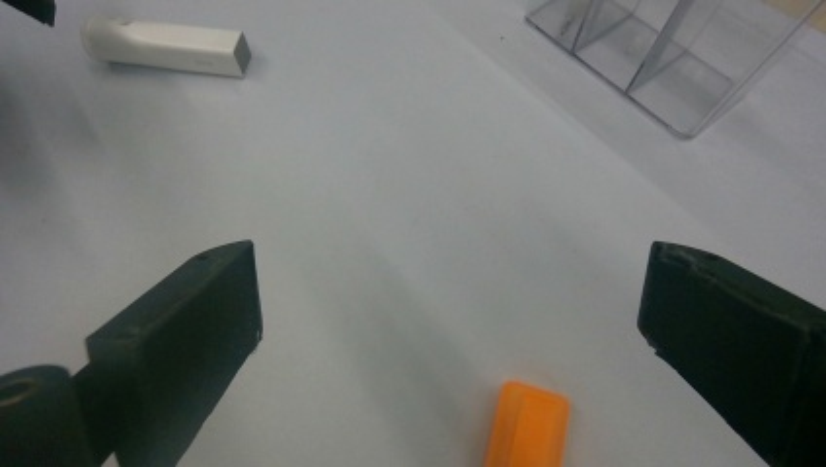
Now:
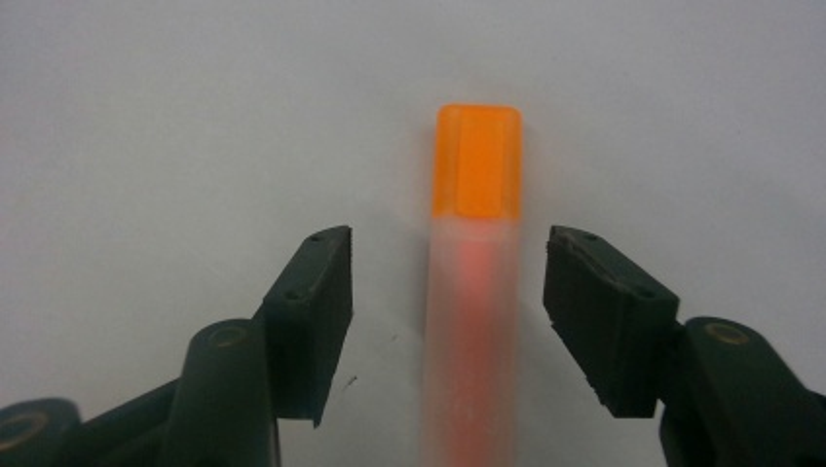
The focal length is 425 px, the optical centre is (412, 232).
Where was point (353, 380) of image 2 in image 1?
out of view
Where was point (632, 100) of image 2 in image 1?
[652, 385]
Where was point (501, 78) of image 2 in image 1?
[551, 338]
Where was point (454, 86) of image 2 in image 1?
[513, 334]
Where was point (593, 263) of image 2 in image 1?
on the gripper
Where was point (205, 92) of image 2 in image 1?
[323, 285]
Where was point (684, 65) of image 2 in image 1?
hidden
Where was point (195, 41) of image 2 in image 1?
[326, 243]
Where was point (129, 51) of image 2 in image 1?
[277, 237]
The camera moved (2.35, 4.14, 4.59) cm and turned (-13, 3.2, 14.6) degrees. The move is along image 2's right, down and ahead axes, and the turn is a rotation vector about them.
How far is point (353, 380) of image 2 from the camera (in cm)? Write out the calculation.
Same point in image 1: out of view, so can't triangulate
Depth by eye ≈ 12.8 cm
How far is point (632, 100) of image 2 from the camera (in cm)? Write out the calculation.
Same point in image 1: (652, 385)
Lens distortion: small
Corrected for the turn = (652, 385) rotated by (13, -3.2, -14.6) degrees = (630, 224)
Shift in y = 224 - 100 = 124 px
Pixels from centre = 224 - 232 = -8 px
Depth = (focal length * move down - pixels from centre * move ahead) / shift = (425 * 4.14 - (-8) * 4.59) / 124 = (1759.5 - (-36.72)) / 124 = 1796.22 / 124 = 14.5 cm
